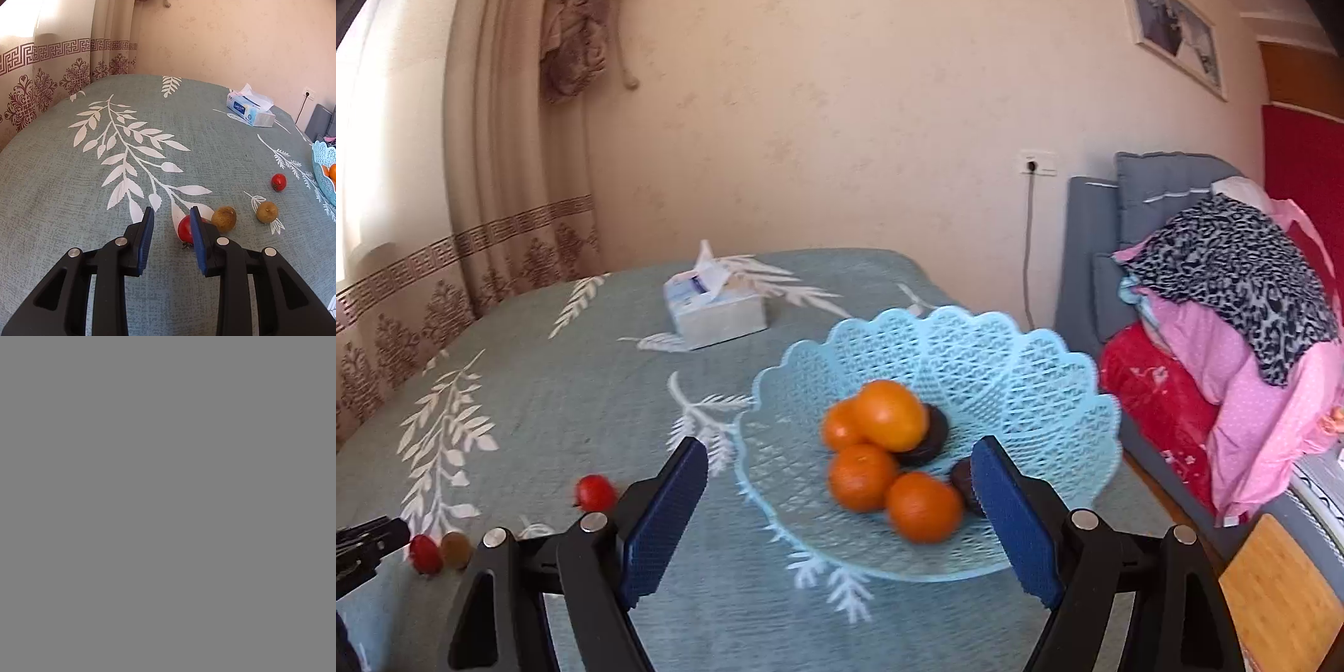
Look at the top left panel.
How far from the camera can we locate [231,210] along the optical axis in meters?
0.148

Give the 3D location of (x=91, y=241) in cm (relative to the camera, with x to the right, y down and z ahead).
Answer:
(-7.0, 6.6, 12.2)

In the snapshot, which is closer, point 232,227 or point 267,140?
point 232,227

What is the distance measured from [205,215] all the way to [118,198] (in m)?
0.096

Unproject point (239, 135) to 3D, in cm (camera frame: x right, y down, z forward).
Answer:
(14.8, -6.9, 30.4)

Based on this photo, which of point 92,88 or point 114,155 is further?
point 92,88

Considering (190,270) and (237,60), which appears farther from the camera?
(237,60)

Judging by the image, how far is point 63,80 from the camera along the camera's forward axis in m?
0.380

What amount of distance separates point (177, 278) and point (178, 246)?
0.101 ft

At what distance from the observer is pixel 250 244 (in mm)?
139

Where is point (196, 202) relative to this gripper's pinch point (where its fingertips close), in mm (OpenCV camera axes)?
(30, 2, 46)

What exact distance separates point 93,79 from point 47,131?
1.345 feet

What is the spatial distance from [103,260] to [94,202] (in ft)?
0.353

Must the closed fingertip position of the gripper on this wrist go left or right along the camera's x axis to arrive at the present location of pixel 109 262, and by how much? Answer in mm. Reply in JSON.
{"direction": "left", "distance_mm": 29}

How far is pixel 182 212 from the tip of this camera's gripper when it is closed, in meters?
0.037

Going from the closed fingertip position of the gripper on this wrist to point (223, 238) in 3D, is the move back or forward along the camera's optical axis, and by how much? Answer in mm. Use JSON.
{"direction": "back", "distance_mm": 54}

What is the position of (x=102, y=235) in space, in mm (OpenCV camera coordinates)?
(-61, 62, 130)

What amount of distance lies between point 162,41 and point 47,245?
1216mm

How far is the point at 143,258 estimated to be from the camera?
2.77 inches

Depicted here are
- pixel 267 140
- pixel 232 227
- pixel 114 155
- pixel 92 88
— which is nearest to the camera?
pixel 232 227

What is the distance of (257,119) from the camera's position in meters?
0.343

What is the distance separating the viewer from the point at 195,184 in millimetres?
195

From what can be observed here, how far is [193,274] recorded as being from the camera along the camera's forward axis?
114mm

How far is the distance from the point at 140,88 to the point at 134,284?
0.468 metres

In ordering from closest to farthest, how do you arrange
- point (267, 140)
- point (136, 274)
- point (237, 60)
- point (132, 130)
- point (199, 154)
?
point (136, 274) → point (199, 154) → point (132, 130) → point (267, 140) → point (237, 60)

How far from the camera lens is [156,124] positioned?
288mm

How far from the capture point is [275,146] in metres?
0.302
